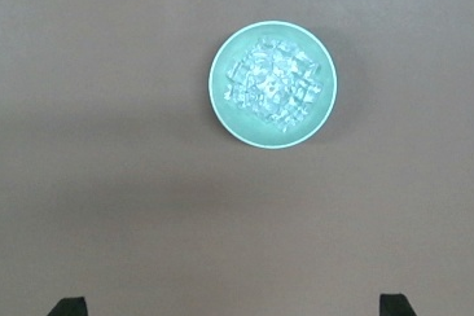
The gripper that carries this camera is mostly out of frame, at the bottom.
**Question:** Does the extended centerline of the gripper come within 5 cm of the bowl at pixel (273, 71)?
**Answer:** No.

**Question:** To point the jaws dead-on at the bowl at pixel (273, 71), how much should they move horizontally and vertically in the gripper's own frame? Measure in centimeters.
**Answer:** right: 2.2; up: 7.0

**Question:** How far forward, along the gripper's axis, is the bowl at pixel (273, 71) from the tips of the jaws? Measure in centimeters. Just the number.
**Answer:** 40.0

